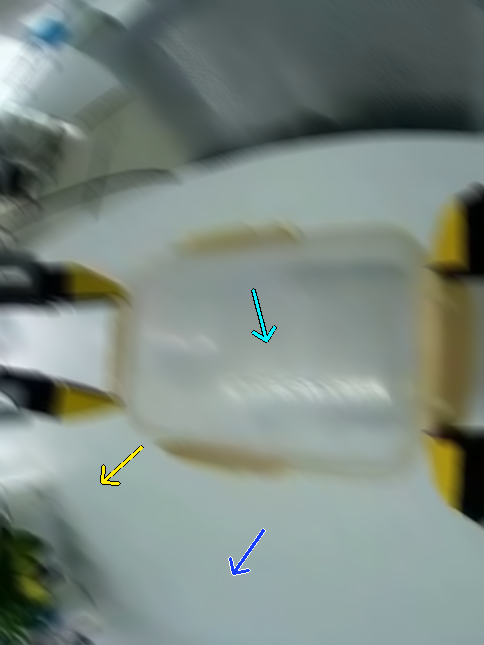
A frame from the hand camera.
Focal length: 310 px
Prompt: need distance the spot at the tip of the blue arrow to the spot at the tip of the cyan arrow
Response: 25.9 centimeters

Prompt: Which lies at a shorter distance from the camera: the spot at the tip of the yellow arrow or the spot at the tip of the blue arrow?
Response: the spot at the tip of the blue arrow

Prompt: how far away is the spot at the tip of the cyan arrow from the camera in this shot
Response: 18.3 centimeters

